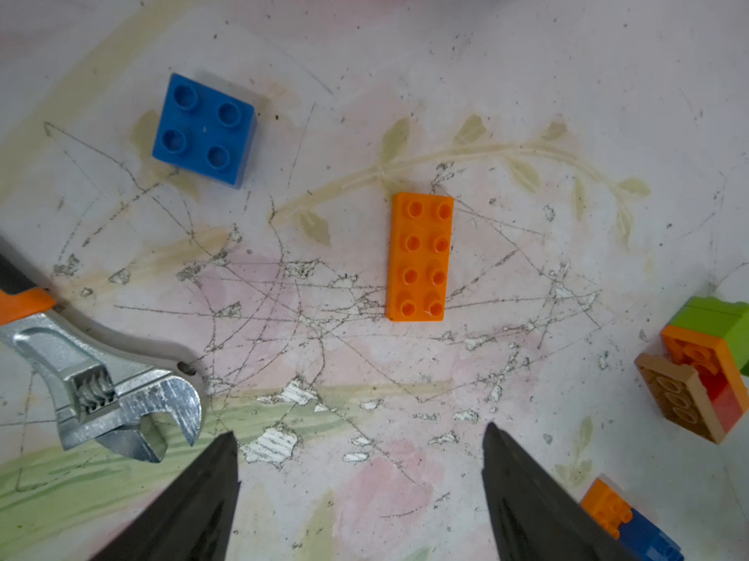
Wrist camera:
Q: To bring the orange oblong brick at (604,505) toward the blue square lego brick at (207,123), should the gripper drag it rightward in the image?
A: no
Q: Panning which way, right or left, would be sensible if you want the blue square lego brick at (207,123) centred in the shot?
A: left
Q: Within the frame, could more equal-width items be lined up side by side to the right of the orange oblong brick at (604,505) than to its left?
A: no
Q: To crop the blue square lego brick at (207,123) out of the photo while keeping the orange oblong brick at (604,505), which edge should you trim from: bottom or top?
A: top
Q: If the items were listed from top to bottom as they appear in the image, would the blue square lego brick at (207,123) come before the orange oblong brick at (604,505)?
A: yes
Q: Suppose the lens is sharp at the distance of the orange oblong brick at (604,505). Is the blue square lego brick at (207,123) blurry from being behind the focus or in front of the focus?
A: in front of the focus
